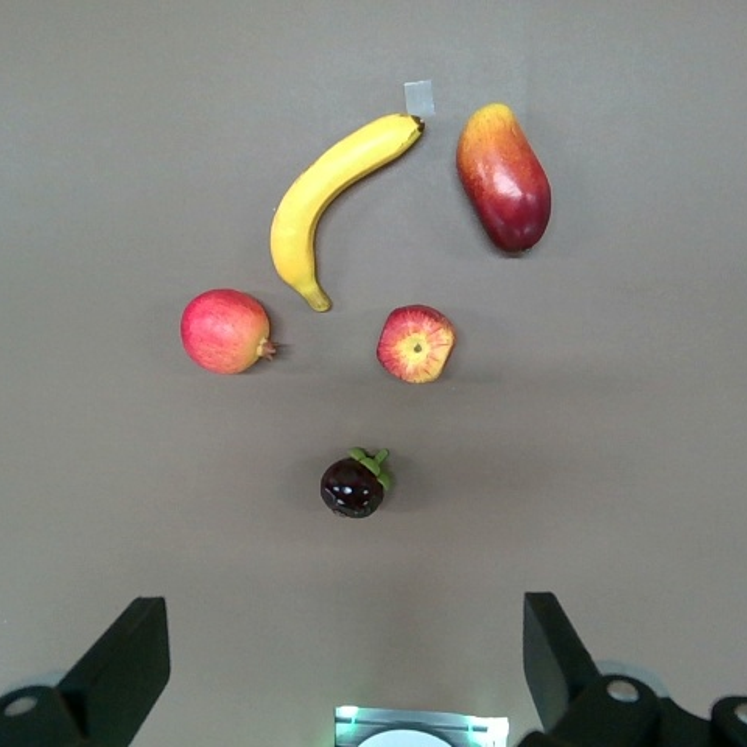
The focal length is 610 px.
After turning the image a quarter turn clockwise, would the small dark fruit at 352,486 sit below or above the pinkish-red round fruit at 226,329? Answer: below
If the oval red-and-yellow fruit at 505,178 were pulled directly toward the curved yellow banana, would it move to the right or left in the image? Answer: left
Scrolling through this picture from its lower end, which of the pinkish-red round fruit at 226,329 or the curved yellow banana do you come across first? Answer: the pinkish-red round fruit
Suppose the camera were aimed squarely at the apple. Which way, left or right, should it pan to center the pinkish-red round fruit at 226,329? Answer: left
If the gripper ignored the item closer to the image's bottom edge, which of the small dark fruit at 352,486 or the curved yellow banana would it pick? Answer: the curved yellow banana
